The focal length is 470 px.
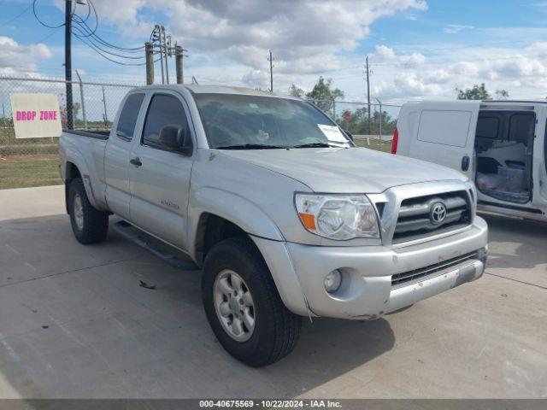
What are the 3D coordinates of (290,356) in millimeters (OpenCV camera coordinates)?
(118, 1071, 3303)

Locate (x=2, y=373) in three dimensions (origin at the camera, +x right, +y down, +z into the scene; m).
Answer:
(-1.74, 1.09, 3.02)

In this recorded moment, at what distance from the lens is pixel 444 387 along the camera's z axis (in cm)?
298

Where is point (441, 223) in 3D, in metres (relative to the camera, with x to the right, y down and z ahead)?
(1.13, 0.12, 3.14)

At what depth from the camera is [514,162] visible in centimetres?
795

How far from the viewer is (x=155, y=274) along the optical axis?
16.2ft

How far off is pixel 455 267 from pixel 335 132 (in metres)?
1.88

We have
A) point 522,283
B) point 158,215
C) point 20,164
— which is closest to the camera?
point 158,215

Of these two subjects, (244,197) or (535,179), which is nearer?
(244,197)

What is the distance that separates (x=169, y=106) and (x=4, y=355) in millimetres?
2378

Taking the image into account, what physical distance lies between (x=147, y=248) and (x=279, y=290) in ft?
6.46

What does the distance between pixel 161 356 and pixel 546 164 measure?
615 centimetres

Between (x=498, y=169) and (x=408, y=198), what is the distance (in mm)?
5900

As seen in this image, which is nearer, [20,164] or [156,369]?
[156,369]

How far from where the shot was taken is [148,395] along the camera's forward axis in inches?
111

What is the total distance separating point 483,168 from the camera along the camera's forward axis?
8078 millimetres

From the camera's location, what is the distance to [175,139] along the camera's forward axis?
363cm

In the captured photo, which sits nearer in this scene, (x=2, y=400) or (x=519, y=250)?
(x=2, y=400)

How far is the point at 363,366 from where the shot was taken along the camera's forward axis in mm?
3215

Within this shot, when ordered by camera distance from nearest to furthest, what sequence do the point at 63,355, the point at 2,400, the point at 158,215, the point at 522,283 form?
the point at 2,400
the point at 63,355
the point at 158,215
the point at 522,283

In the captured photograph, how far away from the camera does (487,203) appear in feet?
23.6

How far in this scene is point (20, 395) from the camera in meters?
2.79

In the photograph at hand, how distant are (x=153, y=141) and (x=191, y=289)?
57.5 inches
